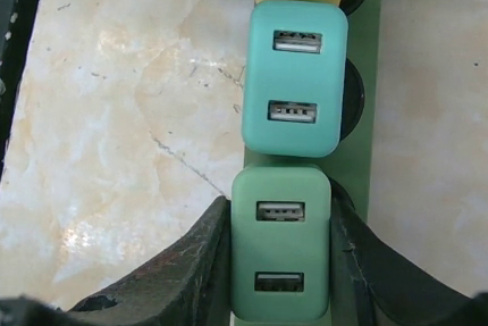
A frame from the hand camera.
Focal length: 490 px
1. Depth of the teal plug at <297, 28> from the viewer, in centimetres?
It's 12.5 centimetres away.
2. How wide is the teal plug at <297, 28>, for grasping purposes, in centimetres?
Probably around 2.5 centimetres.
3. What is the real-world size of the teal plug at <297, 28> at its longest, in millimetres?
About 39 millimetres.
